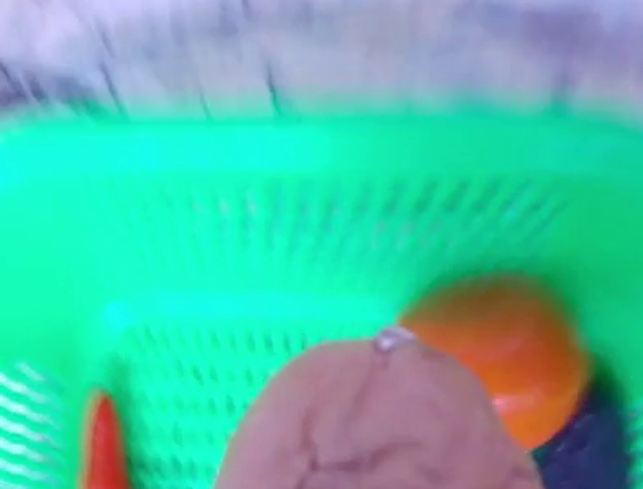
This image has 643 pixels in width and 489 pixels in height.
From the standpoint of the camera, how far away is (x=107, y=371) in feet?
0.819

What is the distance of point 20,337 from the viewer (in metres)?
0.220

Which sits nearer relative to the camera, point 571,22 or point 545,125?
point 545,125

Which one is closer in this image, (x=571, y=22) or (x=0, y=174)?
(x=0, y=174)

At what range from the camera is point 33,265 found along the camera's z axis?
8.21 inches

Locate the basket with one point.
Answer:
(256,171)

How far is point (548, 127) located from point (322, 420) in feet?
0.305

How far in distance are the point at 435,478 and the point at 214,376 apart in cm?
18.2

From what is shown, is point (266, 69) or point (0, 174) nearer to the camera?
point (0, 174)

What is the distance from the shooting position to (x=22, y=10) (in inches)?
11.03

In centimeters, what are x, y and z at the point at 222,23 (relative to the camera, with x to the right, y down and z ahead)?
(-4.0, -8.7, 26.0)

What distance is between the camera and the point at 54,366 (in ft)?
0.769

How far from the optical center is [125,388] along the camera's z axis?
24.9cm

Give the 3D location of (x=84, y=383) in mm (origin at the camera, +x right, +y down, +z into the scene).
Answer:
(-90, 50, 246)

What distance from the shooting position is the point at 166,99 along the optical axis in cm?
26.2

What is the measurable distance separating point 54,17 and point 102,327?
5.48 inches

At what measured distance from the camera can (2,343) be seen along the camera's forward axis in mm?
213

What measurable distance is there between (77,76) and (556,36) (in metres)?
0.191
